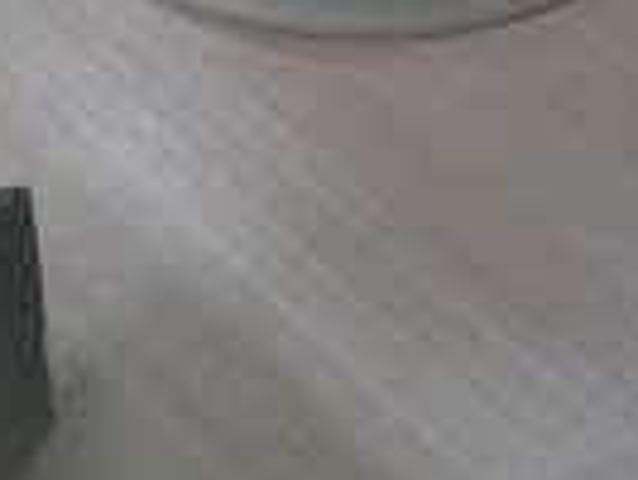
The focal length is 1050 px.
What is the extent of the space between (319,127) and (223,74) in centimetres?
1.4

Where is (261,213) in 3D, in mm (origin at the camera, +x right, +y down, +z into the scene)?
(-6, -3, 114)

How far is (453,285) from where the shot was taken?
110mm

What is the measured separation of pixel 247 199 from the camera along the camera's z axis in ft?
0.378

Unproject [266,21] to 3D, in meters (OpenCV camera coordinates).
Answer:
(-0.006, -0.026, 0.125)

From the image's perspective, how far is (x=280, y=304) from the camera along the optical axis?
110 millimetres

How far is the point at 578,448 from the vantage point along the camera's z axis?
10.2cm

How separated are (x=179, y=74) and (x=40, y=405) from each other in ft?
0.138

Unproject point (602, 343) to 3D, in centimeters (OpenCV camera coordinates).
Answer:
(2.9, 1.1, 10.6)

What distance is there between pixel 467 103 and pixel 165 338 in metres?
0.043

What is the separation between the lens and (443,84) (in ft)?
0.396

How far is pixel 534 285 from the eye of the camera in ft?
0.359

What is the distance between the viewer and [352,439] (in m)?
0.103

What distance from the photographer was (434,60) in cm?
12.2

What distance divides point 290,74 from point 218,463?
0.046 metres

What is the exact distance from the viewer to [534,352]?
0.106 meters

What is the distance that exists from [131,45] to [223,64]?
0.038 ft

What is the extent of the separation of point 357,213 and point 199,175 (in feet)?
0.060
